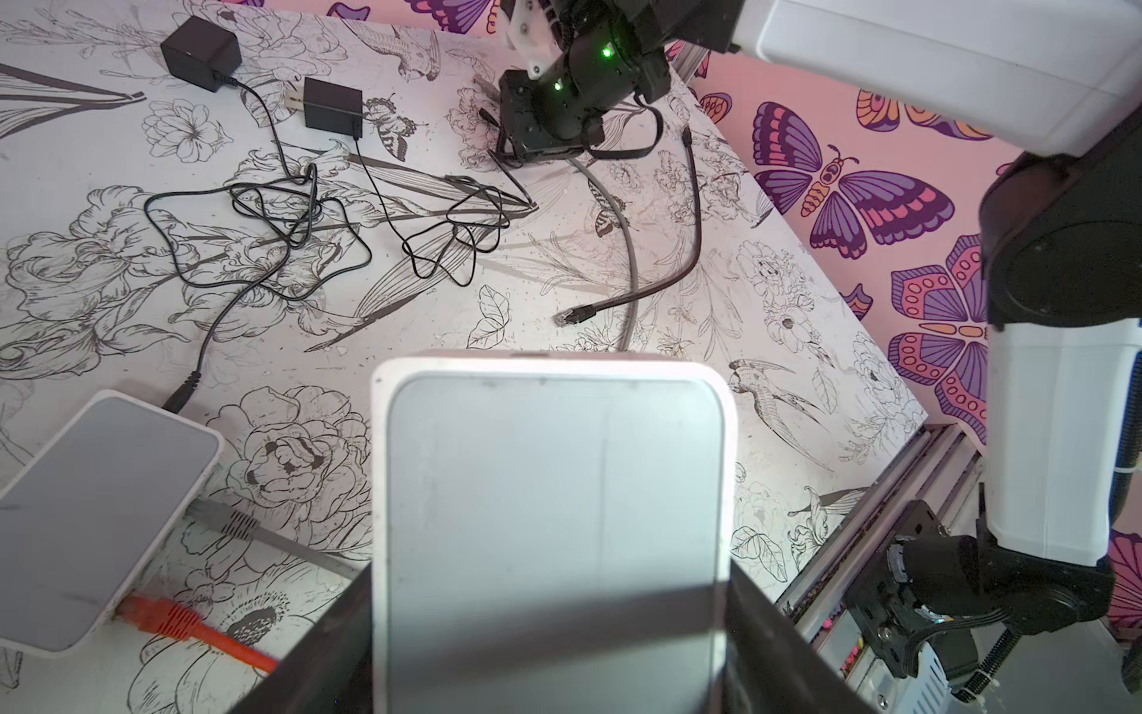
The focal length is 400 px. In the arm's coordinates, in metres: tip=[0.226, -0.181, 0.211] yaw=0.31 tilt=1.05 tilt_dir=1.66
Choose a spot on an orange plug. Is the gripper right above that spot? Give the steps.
Orange plug: at (164, 618)
Spot straight below the gripper: (544, 580)
Error right in the picture ≈ -0.128 m
Error up in the picture ≈ -0.008 m
Picture right, in the arm's axes = (cos(yaw), sin(yaw)) = (cos(0.31), sin(0.31)) = (0.952, 0.305)
Picture up, in the arm's axes = (-sin(yaw), cos(yaw)) = (-0.305, 0.952)
Move = error right · picture right + error up · picture up = -0.128 · (0.952, 0.305) + (-0.008) · (-0.305, 0.952) = (-0.119, -0.047) m
New position = tip + move = (0.226, -0.181) + (-0.119, -0.047) = (0.107, -0.228) m
Length of the move = √((-0.119)² + (-0.047)²) = 0.128 m
Lined up (within 0.02 m)? 0.128 ≥ 0.02, so no
